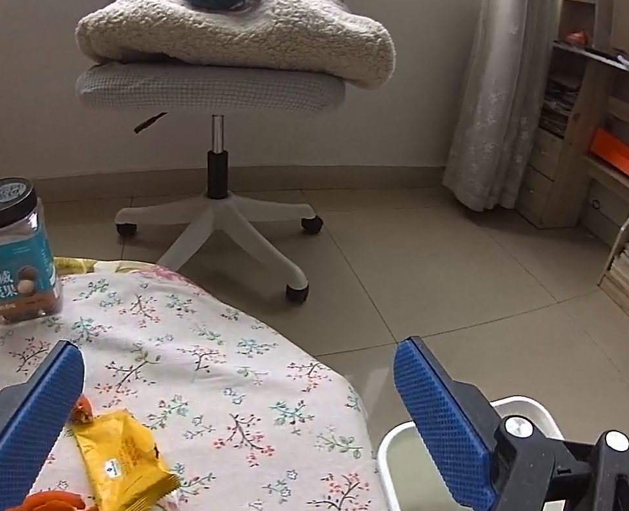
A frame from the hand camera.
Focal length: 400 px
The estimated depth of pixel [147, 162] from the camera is 1218 mm.
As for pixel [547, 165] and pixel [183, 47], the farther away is pixel [547, 165].
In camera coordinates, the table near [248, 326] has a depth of 523 mm.
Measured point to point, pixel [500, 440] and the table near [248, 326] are 471 mm apart.
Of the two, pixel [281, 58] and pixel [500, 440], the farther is pixel [281, 58].
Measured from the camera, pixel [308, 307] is 906 mm away.
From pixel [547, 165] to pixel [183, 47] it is 1361 mm.
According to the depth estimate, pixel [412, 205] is 1425 mm from the camera.
